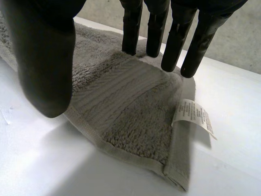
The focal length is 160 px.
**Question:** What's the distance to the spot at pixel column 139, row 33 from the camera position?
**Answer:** ~67.9 centimetres

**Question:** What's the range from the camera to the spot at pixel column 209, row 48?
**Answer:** ~57.7 centimetres

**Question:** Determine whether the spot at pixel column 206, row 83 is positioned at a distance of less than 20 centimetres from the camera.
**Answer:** No

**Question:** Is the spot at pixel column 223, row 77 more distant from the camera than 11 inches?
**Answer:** Yes

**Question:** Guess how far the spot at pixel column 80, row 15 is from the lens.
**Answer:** ~78.8 centimetres

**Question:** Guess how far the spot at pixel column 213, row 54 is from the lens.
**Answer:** ~58.0 centimetres

